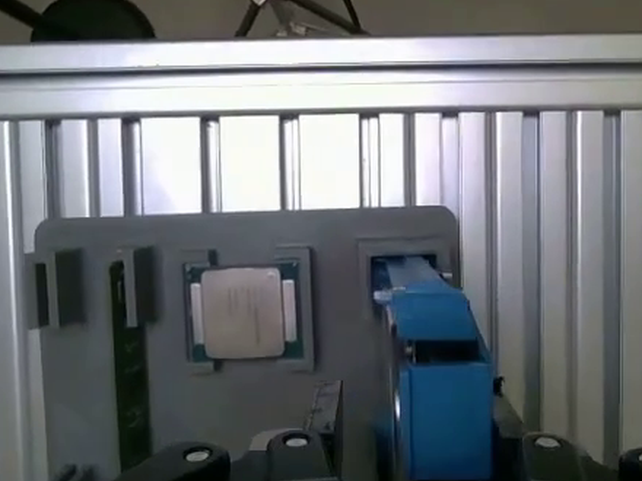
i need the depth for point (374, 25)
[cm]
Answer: Point (374, 25) sits about 105.0 centimeters away.
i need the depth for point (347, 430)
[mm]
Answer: That's 276 millimeters.
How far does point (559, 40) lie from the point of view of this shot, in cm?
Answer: Somewhere near 27.2 centimeters.
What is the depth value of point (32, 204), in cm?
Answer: I'd say 29.3 centimeters.
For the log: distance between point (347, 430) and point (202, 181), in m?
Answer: Best guess: 0.139 meters.
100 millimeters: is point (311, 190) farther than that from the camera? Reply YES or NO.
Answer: YES
